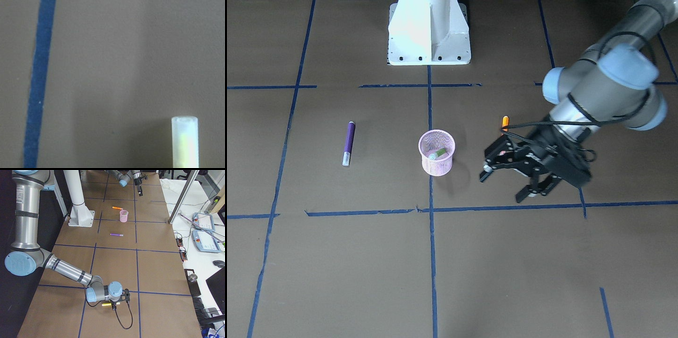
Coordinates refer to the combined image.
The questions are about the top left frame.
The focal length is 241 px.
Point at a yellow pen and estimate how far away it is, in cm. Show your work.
Position in the image: (185, 154)
Edges: (172, 153), (198, 153)
Size in pixels = 198 - 172 = 26 px
Real size ≈ 1.6 cm
Depth = focal length * real size / size in pixels = 241 * 1.6 / 26 = 14.8 cm
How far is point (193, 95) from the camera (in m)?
0.15
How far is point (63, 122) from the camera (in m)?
0.15
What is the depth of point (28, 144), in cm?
15.6
